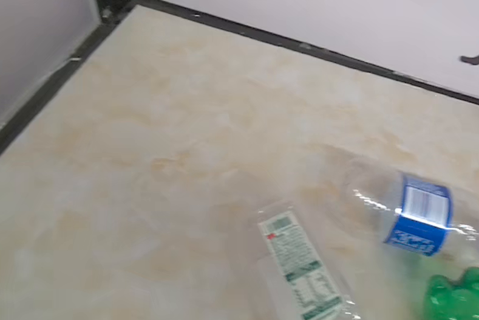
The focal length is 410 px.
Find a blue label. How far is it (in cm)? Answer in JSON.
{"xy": [417, 233], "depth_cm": 32.3}
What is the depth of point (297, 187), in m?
0.386
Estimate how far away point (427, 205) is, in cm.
32.4
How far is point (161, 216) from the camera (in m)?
0.348
